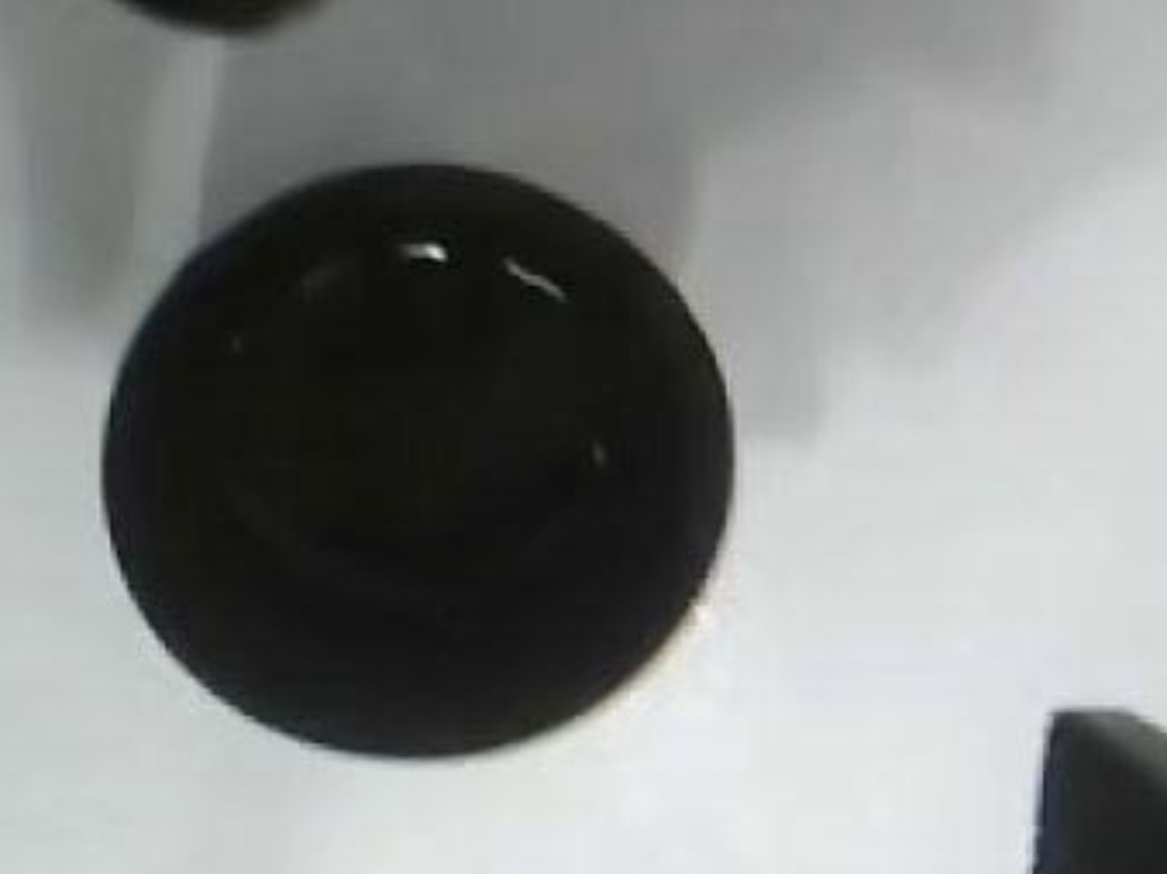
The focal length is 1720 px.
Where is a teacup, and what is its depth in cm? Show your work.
Position in the image: (418, 459)
Endpoints: (104, 462), (731, 462)
Apparent size = 731 - 104 = 627 px
Physical size ~ 5.9 cm
Depth = focal length * physical size / apparent size = 1720 * 5.9 / 627 = 16.2 cm
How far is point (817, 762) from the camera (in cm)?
18.9
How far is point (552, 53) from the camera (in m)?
0.165
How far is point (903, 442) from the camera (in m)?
0.180
